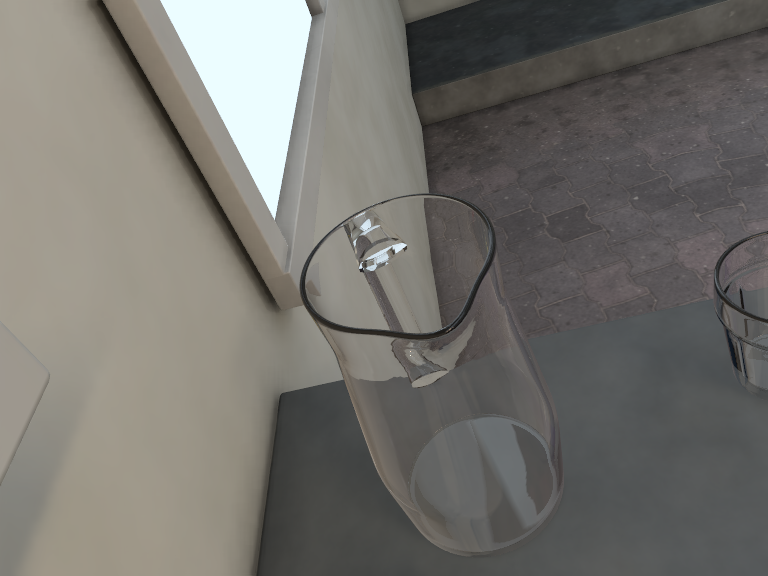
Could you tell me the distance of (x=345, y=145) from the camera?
3.739ft

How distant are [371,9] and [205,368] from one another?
174.0cm

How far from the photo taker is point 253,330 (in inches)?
22.61

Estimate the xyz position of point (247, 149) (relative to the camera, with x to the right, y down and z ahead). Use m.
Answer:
(-0.129, -0.131, 0.642)

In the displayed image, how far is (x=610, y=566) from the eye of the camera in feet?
1.317

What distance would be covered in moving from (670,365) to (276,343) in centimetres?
33.2

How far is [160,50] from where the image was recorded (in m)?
0.460

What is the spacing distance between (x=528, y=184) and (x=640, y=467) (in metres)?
1.860

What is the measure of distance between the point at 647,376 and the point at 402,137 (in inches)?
62.07

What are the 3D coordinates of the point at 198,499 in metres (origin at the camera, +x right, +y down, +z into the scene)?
(-0.117, 0.133, 0.426)

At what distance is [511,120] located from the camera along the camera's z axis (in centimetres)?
253.8

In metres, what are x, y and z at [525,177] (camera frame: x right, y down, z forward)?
(0.470, -0.367, 2.251)

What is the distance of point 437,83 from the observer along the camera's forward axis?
2.609 m

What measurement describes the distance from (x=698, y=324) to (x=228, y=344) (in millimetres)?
356

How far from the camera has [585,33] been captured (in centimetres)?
253.4

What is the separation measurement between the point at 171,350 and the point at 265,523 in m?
0.154

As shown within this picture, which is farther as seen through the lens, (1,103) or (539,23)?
(539,23)

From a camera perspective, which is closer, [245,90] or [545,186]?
[245,90]

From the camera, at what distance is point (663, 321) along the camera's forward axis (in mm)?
519

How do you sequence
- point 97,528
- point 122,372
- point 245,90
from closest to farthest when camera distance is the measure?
point 97,528, point 122,372, point 245,90

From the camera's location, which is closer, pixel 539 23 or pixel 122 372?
pixel 122 372

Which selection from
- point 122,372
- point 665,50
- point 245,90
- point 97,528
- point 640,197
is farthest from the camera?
point 665,50

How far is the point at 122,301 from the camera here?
396 mm
